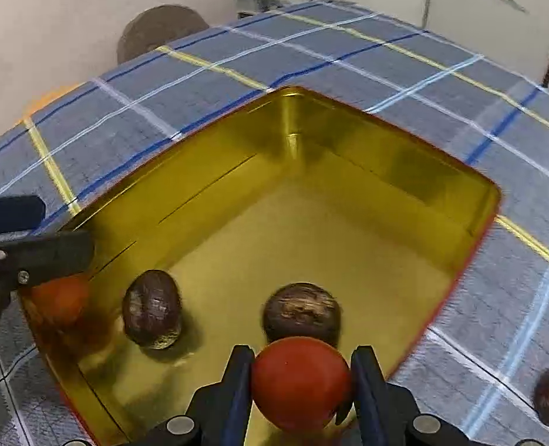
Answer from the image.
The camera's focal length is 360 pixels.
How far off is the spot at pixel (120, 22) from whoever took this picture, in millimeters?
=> 1330 mm
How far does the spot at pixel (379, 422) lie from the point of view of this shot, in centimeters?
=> 7.3 cm
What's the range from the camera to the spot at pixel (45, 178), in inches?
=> 11.8 in
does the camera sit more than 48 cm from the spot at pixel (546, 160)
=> No
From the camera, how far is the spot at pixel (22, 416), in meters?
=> 0.156 m
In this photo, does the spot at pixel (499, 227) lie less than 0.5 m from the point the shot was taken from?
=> Yes
